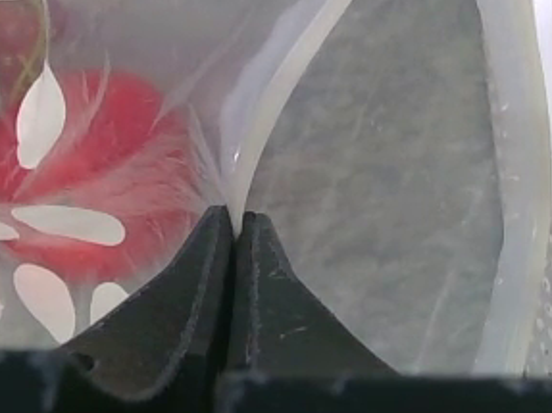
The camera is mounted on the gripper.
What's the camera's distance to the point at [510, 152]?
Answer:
Around 0.379 m
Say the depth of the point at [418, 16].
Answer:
Around 0.364 m
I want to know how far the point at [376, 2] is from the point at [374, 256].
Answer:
Around 0.124 m
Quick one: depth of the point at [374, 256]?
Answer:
Around 0.373 m
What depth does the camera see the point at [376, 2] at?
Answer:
Around 0.358 m
